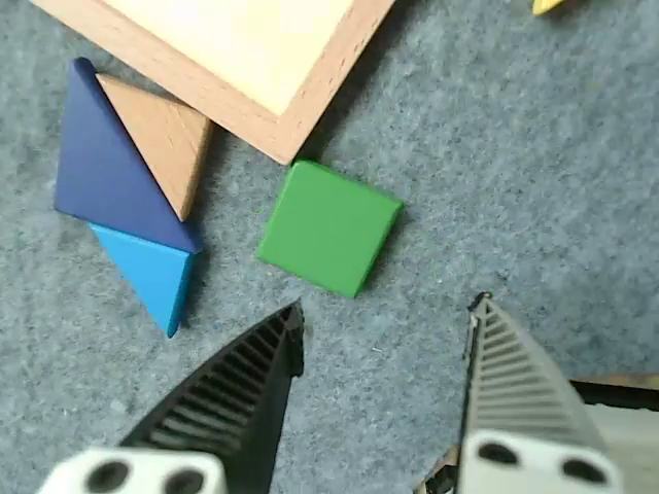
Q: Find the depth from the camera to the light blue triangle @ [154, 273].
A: I'd say 6.0 in.
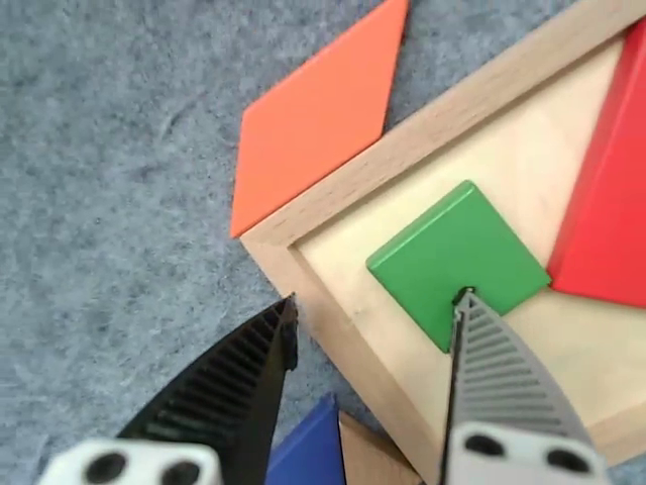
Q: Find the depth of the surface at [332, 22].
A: I'd say 4.5 in.
